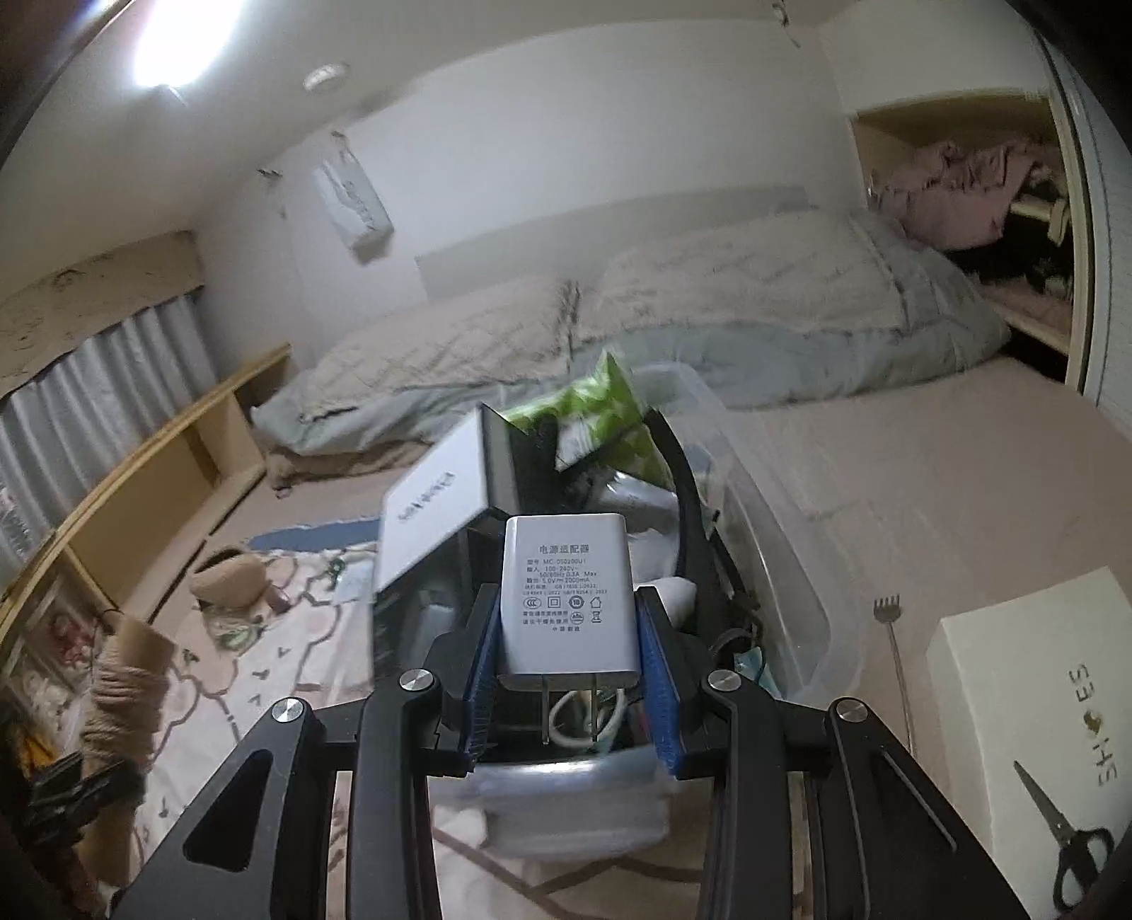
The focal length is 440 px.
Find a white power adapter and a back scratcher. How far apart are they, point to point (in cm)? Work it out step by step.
White power adapter: at (563, 602), depth ~ 10.0 cm
Back scratcher: at (892, 652), depth ~ 29.2 cm
Difference in the image plane ~ 31.3 cm
Depth difference = 29.2 - 10.0 = 19.2 cm
Total distance = sqrt(difference in the image plane**2 + depth difference**2) = sqrt(31.3**2 + 19.2**2) = 36.7 cm
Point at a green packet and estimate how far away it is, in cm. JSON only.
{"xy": [602, 404], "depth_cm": 35.1}
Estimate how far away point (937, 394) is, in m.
0.556
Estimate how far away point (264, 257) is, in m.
1.025
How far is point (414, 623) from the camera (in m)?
0.200
